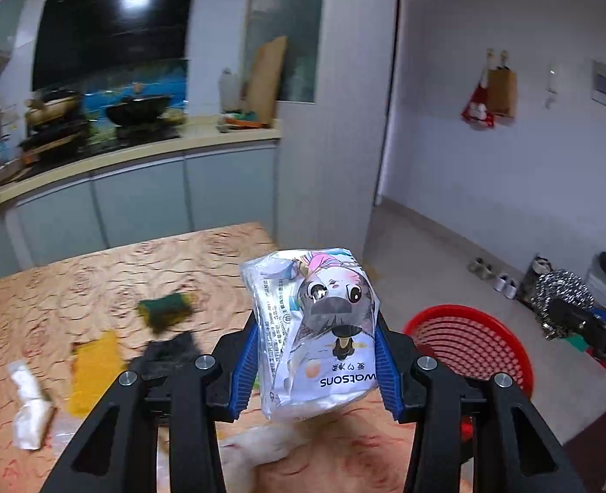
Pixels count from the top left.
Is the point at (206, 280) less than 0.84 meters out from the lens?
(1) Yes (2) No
1
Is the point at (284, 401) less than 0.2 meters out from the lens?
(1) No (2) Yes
2
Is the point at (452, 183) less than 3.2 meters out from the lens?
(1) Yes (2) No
1
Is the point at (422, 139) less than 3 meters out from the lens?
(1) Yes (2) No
1
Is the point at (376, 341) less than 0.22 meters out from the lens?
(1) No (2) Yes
2
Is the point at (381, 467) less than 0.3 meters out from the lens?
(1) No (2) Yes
2
